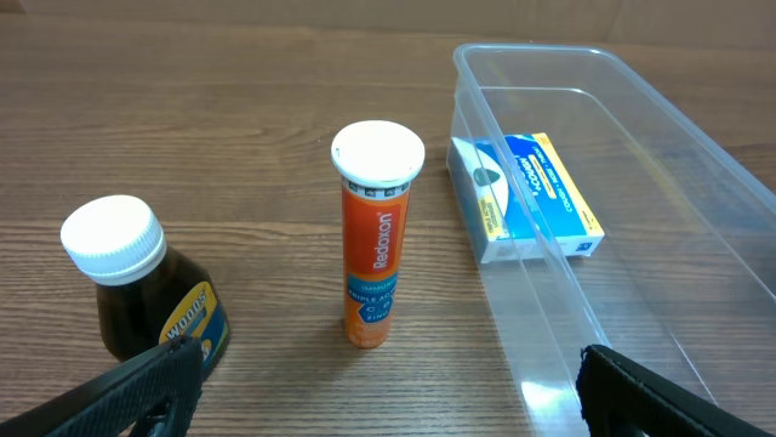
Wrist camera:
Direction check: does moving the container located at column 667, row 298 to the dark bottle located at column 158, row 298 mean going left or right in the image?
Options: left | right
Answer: left
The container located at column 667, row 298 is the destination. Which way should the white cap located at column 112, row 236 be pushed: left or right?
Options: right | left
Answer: right
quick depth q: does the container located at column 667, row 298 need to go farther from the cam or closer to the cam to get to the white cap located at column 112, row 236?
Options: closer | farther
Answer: closer
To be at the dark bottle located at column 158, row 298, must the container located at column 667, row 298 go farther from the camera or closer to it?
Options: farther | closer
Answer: closer
